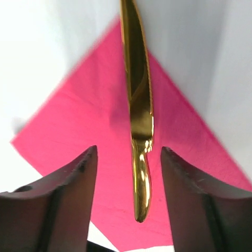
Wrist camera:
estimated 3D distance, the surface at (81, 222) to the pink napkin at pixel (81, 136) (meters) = 0.103
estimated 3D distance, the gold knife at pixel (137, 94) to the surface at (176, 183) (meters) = 0.074
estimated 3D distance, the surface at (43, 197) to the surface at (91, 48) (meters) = 0.118
